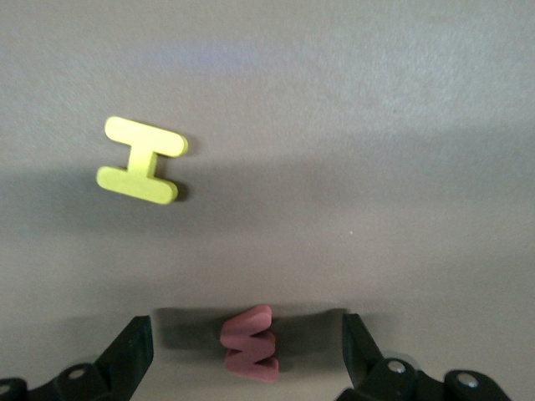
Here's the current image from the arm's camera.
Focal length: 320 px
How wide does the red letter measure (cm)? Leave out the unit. 2.2
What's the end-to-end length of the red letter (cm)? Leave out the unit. 3.2
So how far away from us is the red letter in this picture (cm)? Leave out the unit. 14.4
